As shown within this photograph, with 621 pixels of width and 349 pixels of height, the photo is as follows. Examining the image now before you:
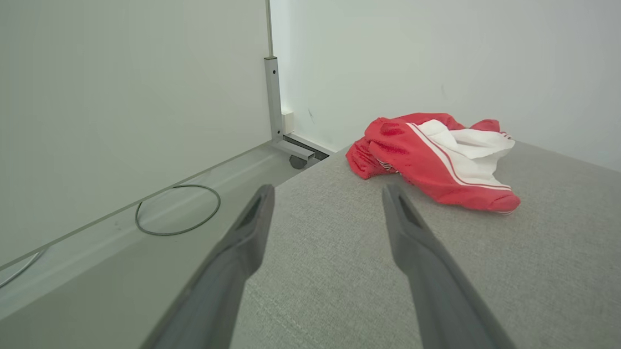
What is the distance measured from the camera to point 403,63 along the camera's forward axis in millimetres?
698

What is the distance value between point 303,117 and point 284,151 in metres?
0.149

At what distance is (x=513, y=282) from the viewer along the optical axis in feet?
0.724

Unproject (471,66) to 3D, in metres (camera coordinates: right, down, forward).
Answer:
(0.372, -0.250, 0.595)

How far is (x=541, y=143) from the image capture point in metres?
0.554

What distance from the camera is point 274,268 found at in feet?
0.862

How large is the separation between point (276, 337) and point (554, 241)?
0.272 metres

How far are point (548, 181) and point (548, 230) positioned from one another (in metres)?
0.107

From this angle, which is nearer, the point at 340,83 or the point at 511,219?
the point at 511,219

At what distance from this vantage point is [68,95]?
0.553 m

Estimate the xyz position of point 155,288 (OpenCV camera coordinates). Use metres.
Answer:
(-0.338, 0.250, 0.607)

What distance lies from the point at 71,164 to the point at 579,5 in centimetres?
107.0

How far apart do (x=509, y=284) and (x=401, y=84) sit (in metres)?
0.612

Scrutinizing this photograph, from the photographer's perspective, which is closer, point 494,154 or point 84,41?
point 494,154

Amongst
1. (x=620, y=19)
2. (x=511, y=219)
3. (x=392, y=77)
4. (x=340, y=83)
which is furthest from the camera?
(x=340, y=83)

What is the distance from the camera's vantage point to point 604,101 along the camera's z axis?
460mm

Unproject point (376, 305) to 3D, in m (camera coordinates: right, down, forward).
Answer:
(0.054, 0.108, 0.223)

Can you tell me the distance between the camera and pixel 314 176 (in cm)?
37.9

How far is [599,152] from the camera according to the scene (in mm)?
493

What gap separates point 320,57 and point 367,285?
2.605 feet

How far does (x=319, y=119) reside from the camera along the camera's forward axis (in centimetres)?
97.6

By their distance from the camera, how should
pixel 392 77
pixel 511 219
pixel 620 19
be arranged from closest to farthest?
1. pixel 511 219
2. pixel 620 19
3. pixel 392 77

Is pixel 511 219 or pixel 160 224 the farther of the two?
pixel 160 224
